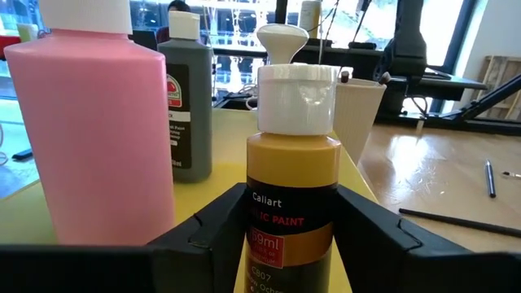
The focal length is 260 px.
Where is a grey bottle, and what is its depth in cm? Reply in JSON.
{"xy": [189, 55], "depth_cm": 22.9}
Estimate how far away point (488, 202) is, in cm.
28.1
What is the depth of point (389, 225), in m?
0.069
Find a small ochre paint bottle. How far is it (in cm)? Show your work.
Position in the image: (294, 153)
Endpoints: (247, 177), (337, 181)
Apparent size = sqrt((337 - 247)^2 + (181 - 177)^2) = 90 px
True size ≈ 3.0 cm
Distance from the camera = focal length * true size / apparent size = 260 * 3.0 / 90 = 8.7 cm
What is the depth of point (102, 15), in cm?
9.8
